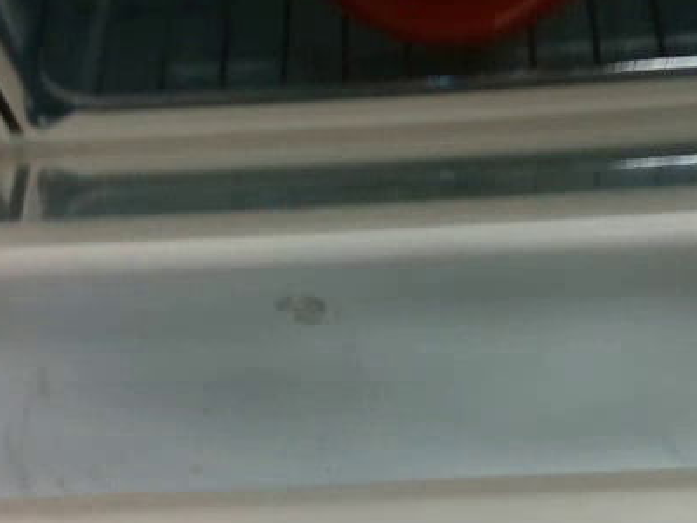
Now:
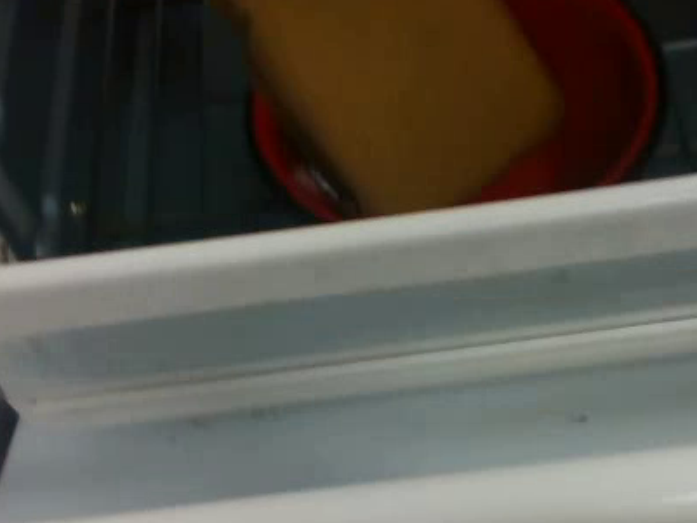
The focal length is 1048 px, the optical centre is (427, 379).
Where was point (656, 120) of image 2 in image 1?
out of view
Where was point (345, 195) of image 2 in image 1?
out of view
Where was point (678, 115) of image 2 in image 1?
out of view
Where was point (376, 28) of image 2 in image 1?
out of view
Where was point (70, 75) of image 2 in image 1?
out of view
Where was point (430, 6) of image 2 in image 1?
out of view
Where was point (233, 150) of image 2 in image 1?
out of view
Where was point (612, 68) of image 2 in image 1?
out of view
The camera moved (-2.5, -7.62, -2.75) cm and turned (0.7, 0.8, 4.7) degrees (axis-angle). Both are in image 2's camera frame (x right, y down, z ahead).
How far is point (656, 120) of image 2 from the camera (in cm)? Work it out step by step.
Same point in image 1: out of view, so can't triangulate
Depth ≈ 38.5 cm
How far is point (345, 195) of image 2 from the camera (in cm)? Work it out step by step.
Same point in image 1: out of view, so can't triangulate
Depth ≈ 40.8 cm
